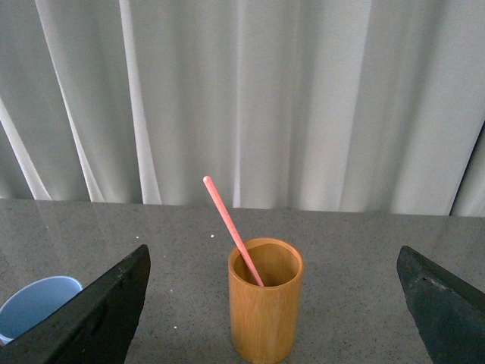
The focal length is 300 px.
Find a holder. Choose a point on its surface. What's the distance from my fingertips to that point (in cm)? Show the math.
Where the fingertips would meet: at (267, 254), depth ≈ 10.0 cm
Holder: at (264, 304), depth ≈ 30.1 cm
Forward = object depth - fingertip depth = 30.1 - 10.0 = 20.1 cm
Right of the fingertips ≈ 1.4 cm
Down from the fingertips ≈ 9.6 cm
Straight-line distance = sqrt(forward^2 + right^2 + down^2) = sqrt(20.1^2 + 1.4^2 + 9.6^2) = 22.3 cm
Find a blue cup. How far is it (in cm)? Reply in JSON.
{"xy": [33, 307], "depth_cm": 33.1}
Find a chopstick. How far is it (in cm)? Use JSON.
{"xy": [232, 228], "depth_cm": 33.3}
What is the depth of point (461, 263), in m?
0.507
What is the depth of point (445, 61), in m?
0.495
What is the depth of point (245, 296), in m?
0.305
